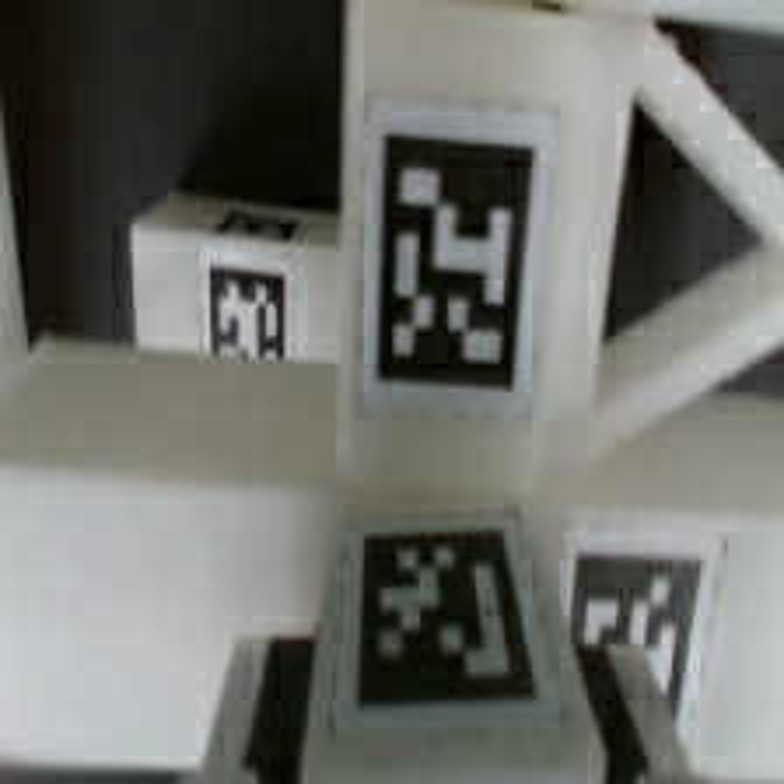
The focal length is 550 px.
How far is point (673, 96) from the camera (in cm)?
7.4
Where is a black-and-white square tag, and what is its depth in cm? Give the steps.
Position in the image: (456, 201)
Opposite edges: (364, 254), (538, 264)
Apparent size = √((538 - 364)² + (264 - 254)²) = 174 px
Actual size ≈ 2.4 cm
Distance from the camera = focal length × actual size / apparent size = 550 × 2.4 / 174 = 7.6 cm
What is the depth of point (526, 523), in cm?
8.5
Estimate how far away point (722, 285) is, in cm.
9.0
